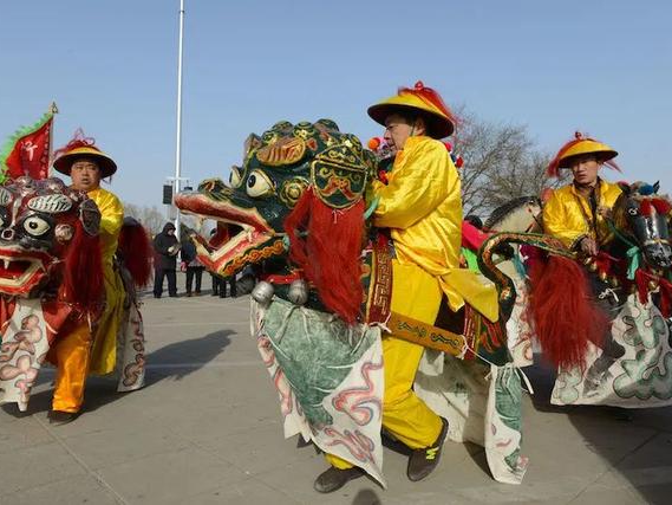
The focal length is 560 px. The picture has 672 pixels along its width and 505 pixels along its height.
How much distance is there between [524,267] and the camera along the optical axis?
437 centimetres

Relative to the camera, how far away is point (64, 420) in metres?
3.82

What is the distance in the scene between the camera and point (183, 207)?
2345 millimetres

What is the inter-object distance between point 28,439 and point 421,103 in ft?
10.3

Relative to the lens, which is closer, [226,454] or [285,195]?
[285,195]

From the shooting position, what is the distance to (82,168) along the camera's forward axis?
4.36m

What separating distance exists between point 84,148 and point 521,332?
12.0ft

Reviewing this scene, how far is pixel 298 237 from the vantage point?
2298 millimetres

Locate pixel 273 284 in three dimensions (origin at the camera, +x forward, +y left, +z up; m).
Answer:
(2.47, 0.28, -0.14)

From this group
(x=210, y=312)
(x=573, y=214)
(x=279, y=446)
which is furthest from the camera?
(x=210, y=312)

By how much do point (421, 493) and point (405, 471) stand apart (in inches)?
10.4

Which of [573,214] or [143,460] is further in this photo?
[573,214]

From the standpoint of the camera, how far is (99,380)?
5202 mm

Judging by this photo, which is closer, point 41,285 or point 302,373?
point 302,373

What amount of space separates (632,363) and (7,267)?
165 inches

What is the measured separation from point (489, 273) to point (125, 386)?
3.26 m

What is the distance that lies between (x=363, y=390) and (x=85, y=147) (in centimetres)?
319

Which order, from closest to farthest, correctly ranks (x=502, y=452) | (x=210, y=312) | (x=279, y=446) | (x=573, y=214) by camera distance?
(x=502, y=452), (x=279, y=446), (x=573, y=214), (x=210, y=312)

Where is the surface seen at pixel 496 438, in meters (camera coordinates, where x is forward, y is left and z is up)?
(2.84, -0.82, -0.94)

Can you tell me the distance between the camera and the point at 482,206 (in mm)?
28244

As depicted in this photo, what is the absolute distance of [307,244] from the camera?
2.28 metres

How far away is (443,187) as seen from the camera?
8.21 feet

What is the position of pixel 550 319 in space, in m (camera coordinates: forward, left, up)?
(3.48, -1.34, -0.42)
